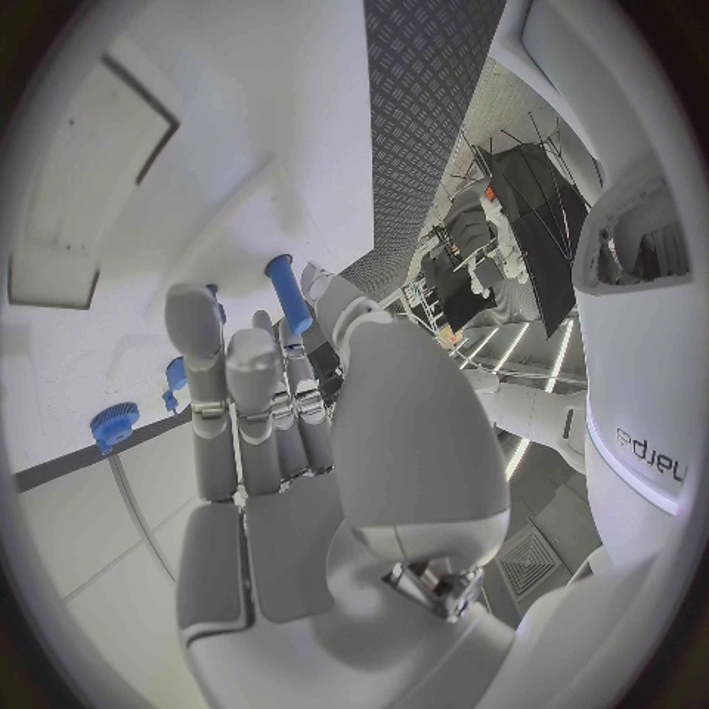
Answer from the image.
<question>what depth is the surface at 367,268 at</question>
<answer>The depth is 283 mm.</answer>
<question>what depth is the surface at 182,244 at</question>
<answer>The depth is 67 mm.</answer>
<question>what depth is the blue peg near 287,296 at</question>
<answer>The depth is 124 mm.</answer>
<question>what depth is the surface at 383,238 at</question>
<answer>The depth is 225 mm.</answer>
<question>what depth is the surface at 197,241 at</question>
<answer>The depth is 73 mm.</answer>
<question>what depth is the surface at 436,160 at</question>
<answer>The depth is 130 mm.</answer>
